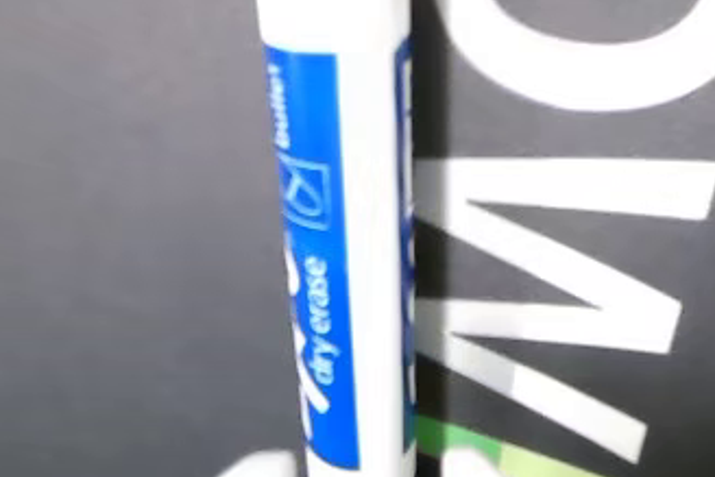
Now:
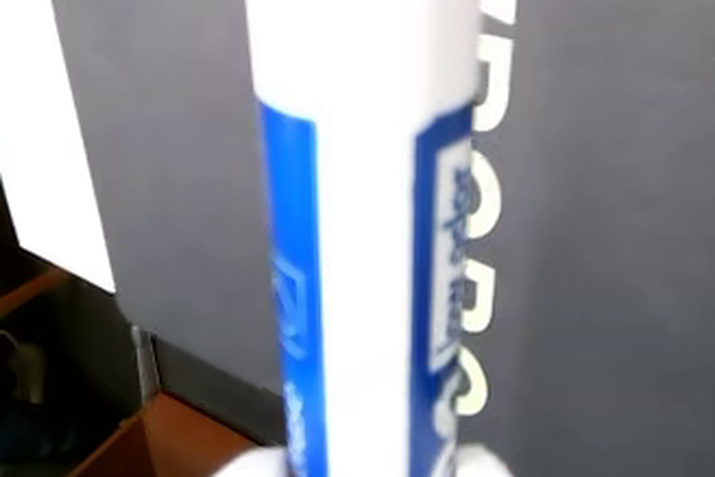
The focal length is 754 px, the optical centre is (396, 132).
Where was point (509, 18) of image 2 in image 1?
[641, 449]
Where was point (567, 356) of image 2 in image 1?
out of view
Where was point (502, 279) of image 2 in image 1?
out of view
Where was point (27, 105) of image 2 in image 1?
out of view
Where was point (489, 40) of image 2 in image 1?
[594, 474]
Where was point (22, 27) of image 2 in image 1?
out of view
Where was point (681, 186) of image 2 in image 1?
out of view
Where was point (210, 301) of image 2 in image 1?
out of view
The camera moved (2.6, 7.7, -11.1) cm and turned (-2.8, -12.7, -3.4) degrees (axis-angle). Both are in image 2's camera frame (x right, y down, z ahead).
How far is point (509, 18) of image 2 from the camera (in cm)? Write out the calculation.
Same point in image 1: (641, 449)
Lens distortion: small
Without the rotation = (641, 449) rotated by (2.8, 12.7, 3.4) degrees = (815, 456)
Parallax in y = 456 - 18 = 438 px
Pixels from centre = 456 - 132 = 324 px
Depth = (focal length · move down - pixels from centre · move ahead) / parallax = (754 · 7.7 - 324 · (-11.1)) / 438 = (5805.8 - (-3596.4)) / 438 = 9402.2 / 438 = 21.5 cm
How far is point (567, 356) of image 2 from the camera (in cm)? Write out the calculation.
Same point in image 1: out of view, so can't triangulate
Estimated depth ≈ 25.4 cm
